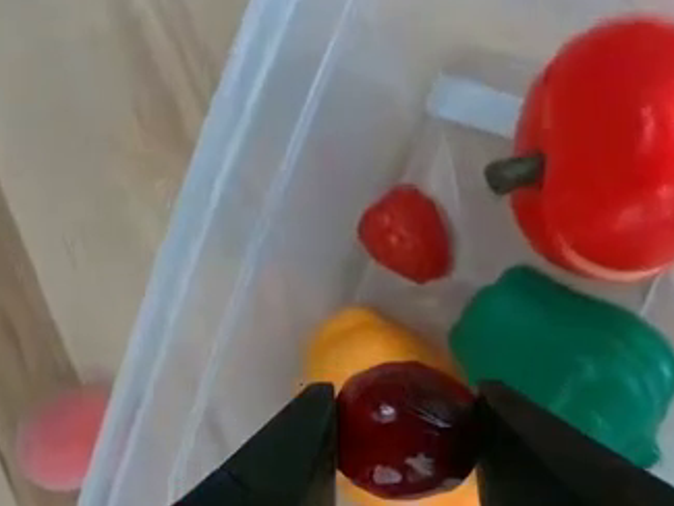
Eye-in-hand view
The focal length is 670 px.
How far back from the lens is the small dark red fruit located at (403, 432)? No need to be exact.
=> 0.10m
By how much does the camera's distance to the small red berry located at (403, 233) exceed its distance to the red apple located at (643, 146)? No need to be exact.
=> 0.05m
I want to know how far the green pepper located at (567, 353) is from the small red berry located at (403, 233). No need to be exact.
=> 0.05m
